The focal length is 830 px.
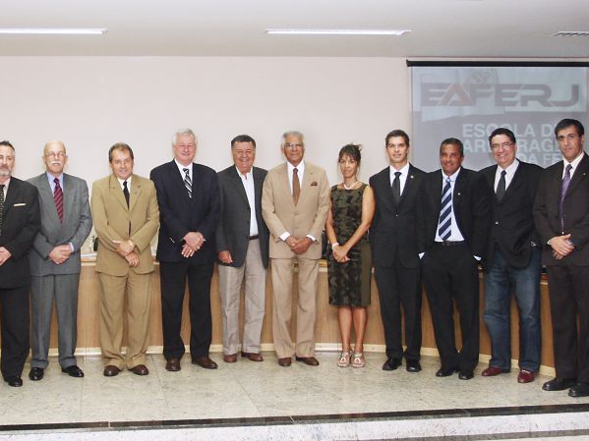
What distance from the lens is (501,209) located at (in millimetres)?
5824

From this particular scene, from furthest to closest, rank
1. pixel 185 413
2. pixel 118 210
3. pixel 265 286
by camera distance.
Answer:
pixel 265 286
pixel 118 210
pixel 185 413

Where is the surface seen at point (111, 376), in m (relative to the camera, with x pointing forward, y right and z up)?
(5.82, -1.30, -1.12)

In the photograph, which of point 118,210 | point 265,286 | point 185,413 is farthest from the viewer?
point 265,286

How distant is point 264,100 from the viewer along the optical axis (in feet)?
26.3

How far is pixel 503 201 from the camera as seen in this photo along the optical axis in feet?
19.0

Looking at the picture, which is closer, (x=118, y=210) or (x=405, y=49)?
(x=118, y=210)

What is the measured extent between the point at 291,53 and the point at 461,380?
3509 millimetres

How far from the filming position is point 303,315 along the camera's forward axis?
6.36 meters

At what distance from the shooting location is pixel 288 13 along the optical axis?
5989mm

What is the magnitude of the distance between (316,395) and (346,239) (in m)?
1.31

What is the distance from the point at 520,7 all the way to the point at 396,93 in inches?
91.7

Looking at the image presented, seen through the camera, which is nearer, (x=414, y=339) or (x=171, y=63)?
(x=414, y=339)

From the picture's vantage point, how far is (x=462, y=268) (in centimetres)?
589

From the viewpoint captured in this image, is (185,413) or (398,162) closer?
(185,413)

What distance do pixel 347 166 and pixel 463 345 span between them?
59.9 inches

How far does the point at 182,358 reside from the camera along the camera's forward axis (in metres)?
6.49

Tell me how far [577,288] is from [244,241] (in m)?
2.32

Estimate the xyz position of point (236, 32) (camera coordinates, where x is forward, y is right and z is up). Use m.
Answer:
(6.70, -0.47, 1.52)

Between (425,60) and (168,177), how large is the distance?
3.36 meters

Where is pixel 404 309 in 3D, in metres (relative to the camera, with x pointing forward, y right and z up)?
(6.20, 0.81, -0.66)

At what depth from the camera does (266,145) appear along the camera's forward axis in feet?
26.4

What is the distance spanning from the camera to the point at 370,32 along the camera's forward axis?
6.85m
